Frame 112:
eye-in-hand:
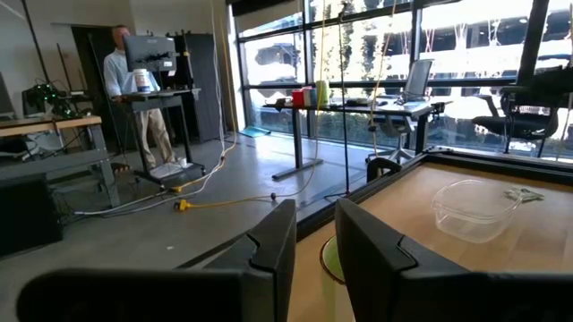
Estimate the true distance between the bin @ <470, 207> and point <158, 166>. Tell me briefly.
Straight-line distance, the bin @ <470, 207> to point <158, 166>: 11.0 ft.
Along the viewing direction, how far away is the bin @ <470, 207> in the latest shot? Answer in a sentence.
The depth of the bin @ <470, 207> in the latest shot is 1.5 ft.
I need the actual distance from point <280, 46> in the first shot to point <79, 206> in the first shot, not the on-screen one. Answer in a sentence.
The real-world distance between point <280, 46> in the first shot and point <79, 206> in the first shot is approximately 11.2 ft.
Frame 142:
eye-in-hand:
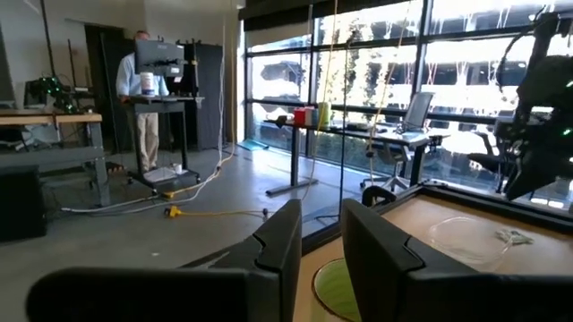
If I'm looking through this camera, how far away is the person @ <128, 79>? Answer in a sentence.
The person @ <128, 79> appears at a camera distance of 9.1 ft.
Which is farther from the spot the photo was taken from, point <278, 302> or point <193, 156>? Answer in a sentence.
For point <278, 302> versus point <193, 156>, the deeper object is point <193, 156>.
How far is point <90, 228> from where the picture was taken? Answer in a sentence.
In camera coordinates, point <90, 228> has a depth of 7.5 ft.
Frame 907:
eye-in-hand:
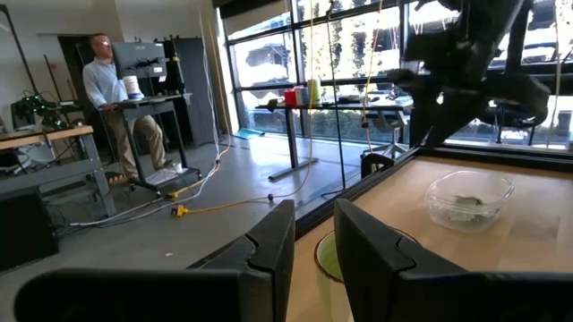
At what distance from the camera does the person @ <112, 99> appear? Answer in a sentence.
The person @ <112, 99> sits 9.1 ft from the camera.
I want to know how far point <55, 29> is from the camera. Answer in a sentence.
Point <55, 29> has a depth from the camera of 15.3 ft.
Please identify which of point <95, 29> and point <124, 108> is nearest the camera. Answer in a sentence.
Of point <95, 29> and point <124, 108>, the camera is closer to point <124, 108>.
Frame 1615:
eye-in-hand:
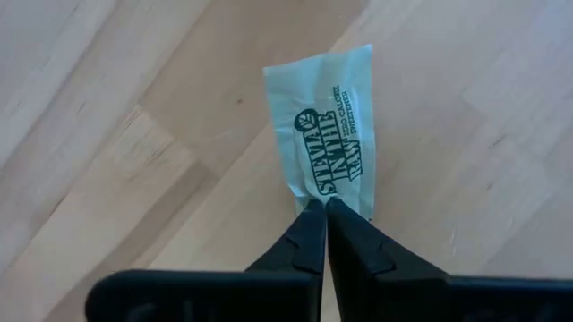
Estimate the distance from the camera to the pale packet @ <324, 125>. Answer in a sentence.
The pale packet @ <324, 125> lies at roughly 0.3 ft from the camera.
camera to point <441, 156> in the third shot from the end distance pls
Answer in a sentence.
Point <441, 156> in the third shot from the end lies at roughly 10.3 ft from the camera.
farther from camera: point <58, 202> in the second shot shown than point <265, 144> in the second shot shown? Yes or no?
No
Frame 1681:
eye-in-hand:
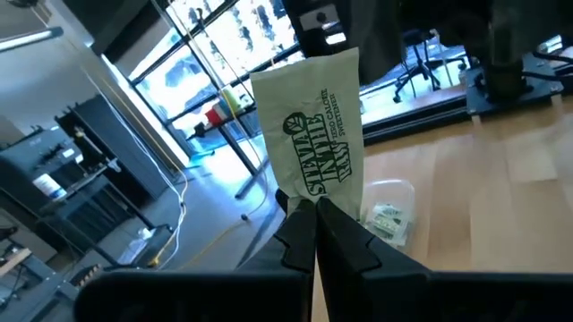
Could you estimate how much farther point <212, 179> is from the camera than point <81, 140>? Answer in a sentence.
The camera's distance to point <212, 179> is greater than its distance to point <81, 140> by 4.0 ft.
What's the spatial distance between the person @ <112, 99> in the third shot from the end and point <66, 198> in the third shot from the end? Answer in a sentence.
The distance separating the person @ <112, 99> in the third shot from the end and point <66, 198> in the third shot from the end is roughly 3.6 ft.
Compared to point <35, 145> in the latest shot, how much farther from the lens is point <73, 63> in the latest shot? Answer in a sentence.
With point <35, 145> in the latest shot set to zero depth, point <73, 63> in the latest shot sits at 5.9 ft.
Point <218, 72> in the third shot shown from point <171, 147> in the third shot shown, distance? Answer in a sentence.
distance from point <218, 72> in the third shot shown to point <171, 147> in the third shot shown is roughly 6.0 ft
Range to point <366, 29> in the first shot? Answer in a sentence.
Point <366, 29> in the first shot sits 11.4 ft from the camera.
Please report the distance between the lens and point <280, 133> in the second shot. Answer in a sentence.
The distance between the lens and point <280, 133> in the second shot is 16.0 ft.
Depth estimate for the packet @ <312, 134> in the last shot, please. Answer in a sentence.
The photo places the packet @ <312, 134> in the last shot at a depth of 0.3 ft.
